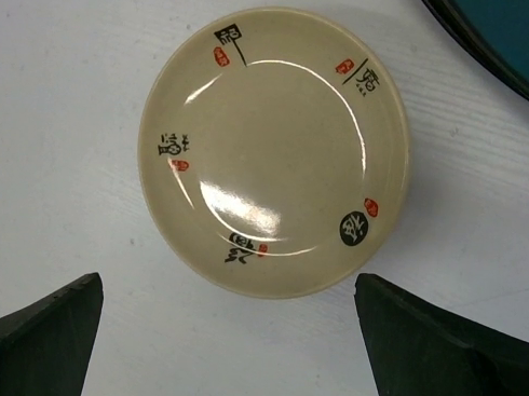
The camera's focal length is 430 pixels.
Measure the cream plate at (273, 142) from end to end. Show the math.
Physical size ≈ 15.1 cm
Opposite edges: (273, 8), (273, 297)
Apparent size = 297 - 8 = 289 px
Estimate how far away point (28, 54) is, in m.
0.308
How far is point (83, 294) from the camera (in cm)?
13.1
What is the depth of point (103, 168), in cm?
30.1
